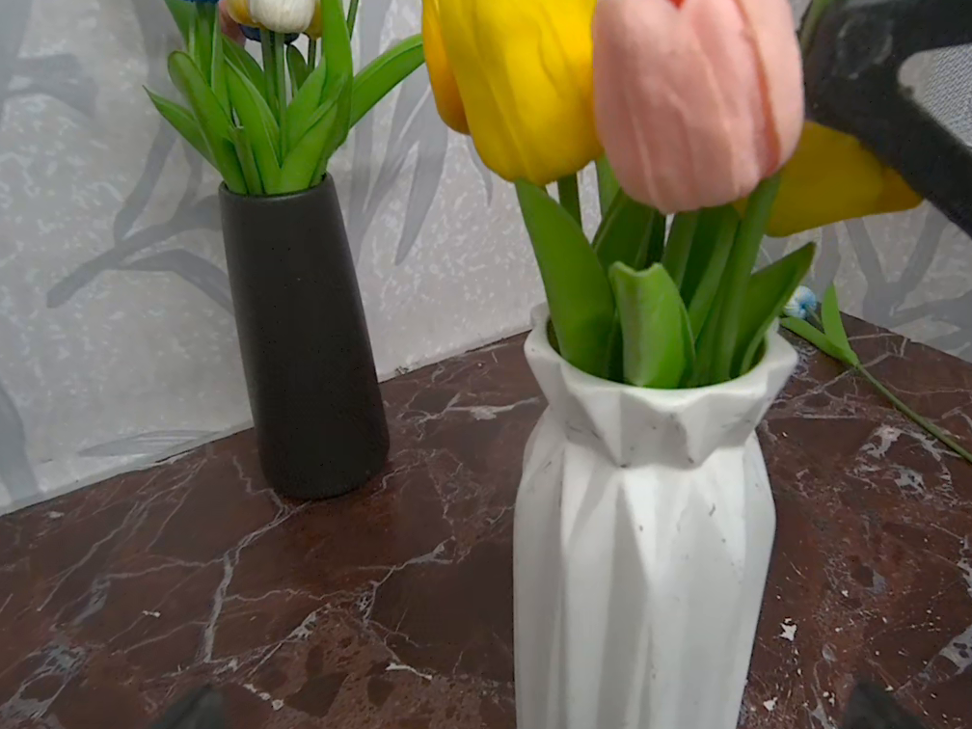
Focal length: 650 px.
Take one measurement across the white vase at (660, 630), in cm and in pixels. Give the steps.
True size ≈ 7.3 cm
Edges: (514, 616), (752, 640)
Size in the image = √((752 − 514)² + (640 − 616)²) = 239 px
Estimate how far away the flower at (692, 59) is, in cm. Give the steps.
True size ≈ 3.3 cm
Edges: (596, 59), (799, 59)
Size in the image = 799 − 596 = 203 px
Distance from the camera = focal length × true size / size in the image = 650 × 3.3 / 203 = 10.6 cm
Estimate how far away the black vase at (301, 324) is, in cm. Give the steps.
True size ≈ 20.5 cm
Edges: (279, 195), (332, 495)
Size in the image = √((332 − 279)² + (495 − 195)²) = 305 px
Distance from the camera = focal length × true size / size in the image = 650 × 20.5 / 305 = 43.7 cm
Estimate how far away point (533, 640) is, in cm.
20.7
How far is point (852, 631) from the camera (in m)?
0.384
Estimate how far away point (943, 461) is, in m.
0.515
